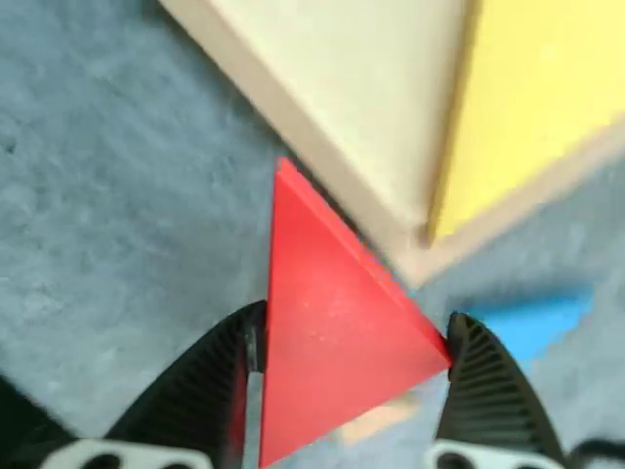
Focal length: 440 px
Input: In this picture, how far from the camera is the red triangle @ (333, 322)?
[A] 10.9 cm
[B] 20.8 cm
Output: A
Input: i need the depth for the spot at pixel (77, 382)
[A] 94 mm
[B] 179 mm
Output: B
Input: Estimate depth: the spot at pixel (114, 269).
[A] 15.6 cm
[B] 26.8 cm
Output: A
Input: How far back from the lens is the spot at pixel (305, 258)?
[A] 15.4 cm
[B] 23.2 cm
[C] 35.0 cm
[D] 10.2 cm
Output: D
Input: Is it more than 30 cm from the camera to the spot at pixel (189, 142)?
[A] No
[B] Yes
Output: A
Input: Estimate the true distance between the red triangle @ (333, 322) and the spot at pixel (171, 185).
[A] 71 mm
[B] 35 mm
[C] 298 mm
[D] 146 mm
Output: A
